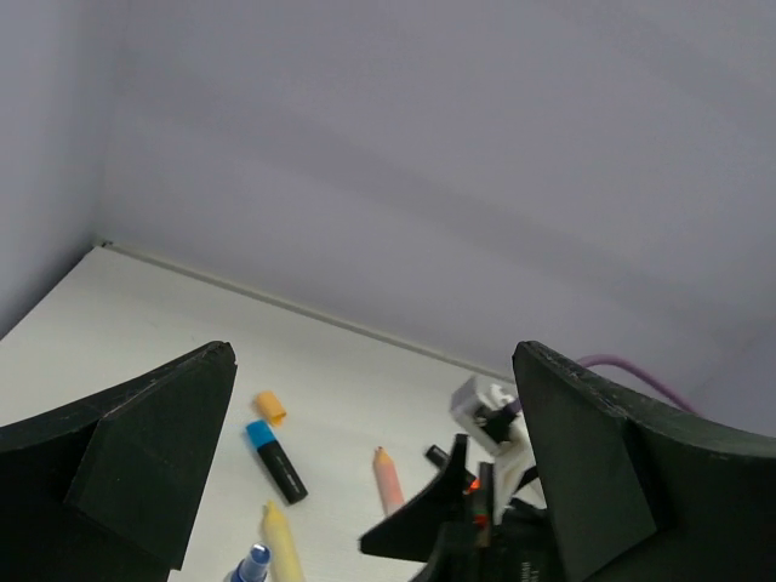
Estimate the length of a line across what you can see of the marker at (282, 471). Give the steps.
Actual size: about 10.4 cm
Endpoints: (253, 423), (299, 500)
Apparent size = sqrt((299 - 253)^2 + (500 - 423)^2) = 90 px
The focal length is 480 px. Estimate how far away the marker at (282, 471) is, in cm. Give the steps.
Distance = focal length * actual size / apparent size = 480 * 10.4 / 90 = 55.5 cm
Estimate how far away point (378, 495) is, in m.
0.564
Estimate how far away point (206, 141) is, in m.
0.673
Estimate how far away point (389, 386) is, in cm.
73.8
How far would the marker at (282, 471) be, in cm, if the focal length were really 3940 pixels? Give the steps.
Distance = focal length * actual size / apparent size = 3940 * 10.4 / 90 = 455.3 cm
